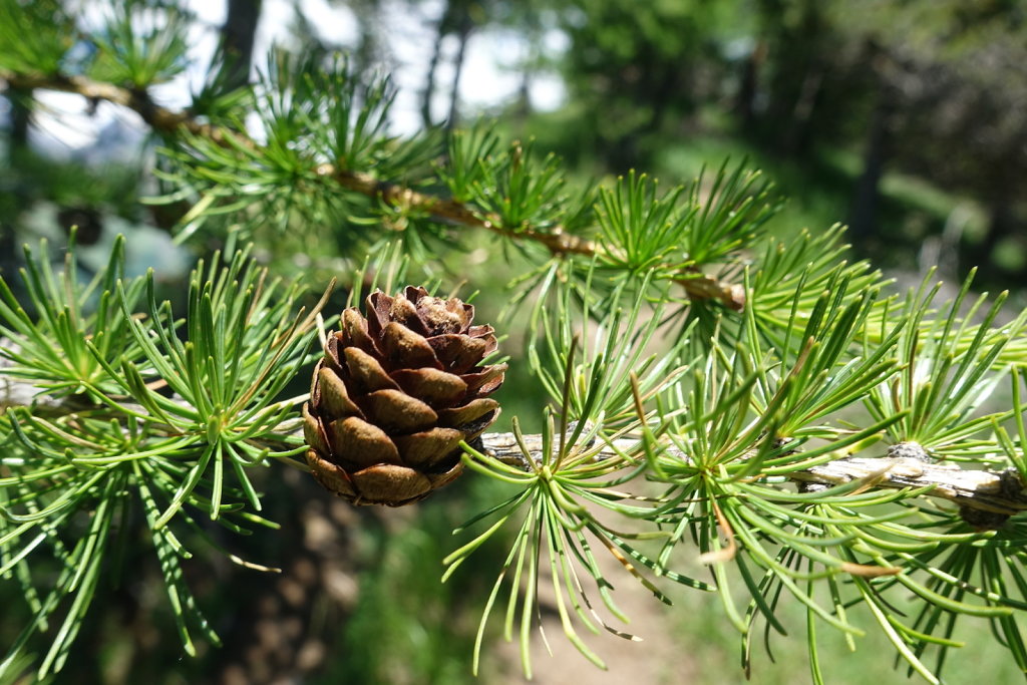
Question: The pine cone at pixel (399, 398) — how wide is it in reality? Use inches. Return JSON.
Answer: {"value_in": 1.0}

